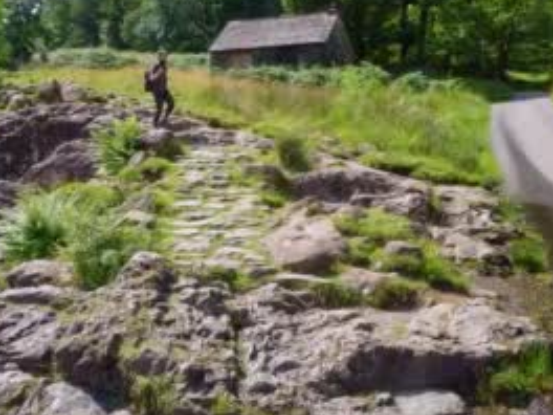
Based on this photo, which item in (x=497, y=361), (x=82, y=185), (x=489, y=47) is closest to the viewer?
(x=497, y=361)

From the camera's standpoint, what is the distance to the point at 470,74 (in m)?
65.0

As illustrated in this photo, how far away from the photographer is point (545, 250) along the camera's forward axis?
12.2 metres

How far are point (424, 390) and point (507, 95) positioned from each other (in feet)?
146

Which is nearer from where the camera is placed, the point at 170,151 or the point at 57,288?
the point at 57,288

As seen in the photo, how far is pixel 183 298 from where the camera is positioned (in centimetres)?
847

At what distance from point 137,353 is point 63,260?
3.17 meters

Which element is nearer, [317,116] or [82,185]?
[82,185]

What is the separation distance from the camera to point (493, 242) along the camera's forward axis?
12.2 m

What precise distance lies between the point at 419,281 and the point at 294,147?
5.76 metres

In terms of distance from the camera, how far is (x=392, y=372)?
7.63 meters

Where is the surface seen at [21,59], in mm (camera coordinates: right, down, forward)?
(-23553, -13629, 71003)

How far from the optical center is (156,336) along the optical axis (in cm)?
772

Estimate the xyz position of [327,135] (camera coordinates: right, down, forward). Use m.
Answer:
(1.19, -1.68, 18.28)

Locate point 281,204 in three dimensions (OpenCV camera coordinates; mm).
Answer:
(75, -46, 12609)

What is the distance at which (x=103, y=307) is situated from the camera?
8178 mm

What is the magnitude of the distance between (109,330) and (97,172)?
7.49 m

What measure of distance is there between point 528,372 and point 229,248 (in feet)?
14.1

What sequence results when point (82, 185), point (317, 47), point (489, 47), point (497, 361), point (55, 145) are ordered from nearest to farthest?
point (497, 361)
point (82, 185)
point (55, 145)
point (317, 47)
point (489, 47)

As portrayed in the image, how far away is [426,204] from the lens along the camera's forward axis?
43.3 ft

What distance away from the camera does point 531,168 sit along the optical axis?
19.8 meters

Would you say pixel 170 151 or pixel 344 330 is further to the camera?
pixel 170 151

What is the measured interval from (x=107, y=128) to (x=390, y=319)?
31.1ft
